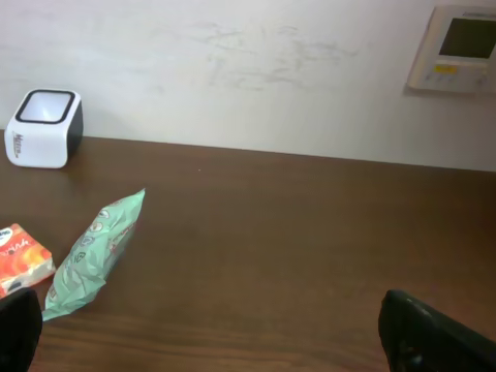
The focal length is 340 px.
The small orange tissue pack at (7,259) and the green packet at (81,269), which one is more close to the robot fingers? Closer one's the green packet.
